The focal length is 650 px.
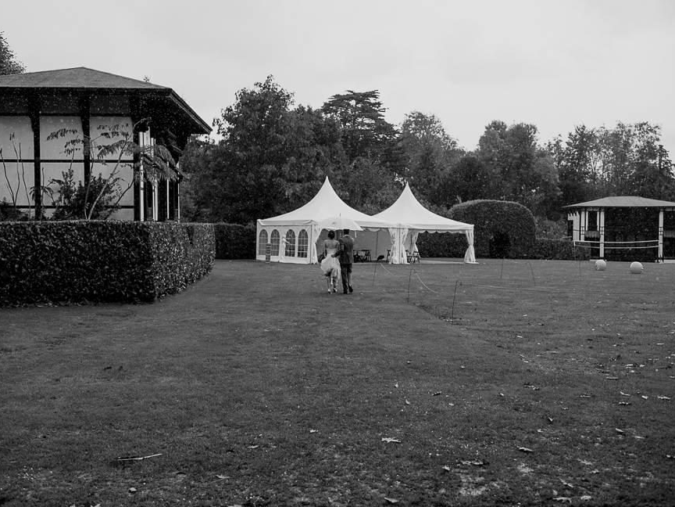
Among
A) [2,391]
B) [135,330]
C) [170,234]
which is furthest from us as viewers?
[170,234]

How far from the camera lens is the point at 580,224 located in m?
52.6

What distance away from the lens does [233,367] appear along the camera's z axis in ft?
24.9

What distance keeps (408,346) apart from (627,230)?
4768 centimetres

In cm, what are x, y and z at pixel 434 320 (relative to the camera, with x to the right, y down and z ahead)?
(174, 120, 1164)

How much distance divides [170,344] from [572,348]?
5.58 metres

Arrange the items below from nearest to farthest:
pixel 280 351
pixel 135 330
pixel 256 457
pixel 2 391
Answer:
pixel 256 457 → pixel 2 391 → pixel 280 351 → pixel 135 330

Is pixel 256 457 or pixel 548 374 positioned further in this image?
pixel 548 374

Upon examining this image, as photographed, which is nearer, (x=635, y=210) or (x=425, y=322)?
(x=425, y=322)

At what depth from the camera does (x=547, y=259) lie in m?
42.1

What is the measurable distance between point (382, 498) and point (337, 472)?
1.57 feet

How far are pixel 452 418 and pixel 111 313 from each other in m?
8.29

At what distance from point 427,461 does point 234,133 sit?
118 feet

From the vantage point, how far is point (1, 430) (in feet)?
16.8

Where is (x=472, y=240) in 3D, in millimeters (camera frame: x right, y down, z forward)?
(6844, -655, 32992)

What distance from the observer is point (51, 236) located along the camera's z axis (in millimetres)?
12960

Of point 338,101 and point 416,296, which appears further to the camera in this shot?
point 338,101

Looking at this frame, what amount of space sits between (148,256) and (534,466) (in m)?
10.5

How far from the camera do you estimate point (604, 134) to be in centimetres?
7353

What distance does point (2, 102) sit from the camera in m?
18.1

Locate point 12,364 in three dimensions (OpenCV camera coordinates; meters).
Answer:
(-3.84, 1.31, 7.69)

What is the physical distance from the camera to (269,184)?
38.1m

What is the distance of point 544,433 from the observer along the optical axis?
204 inches
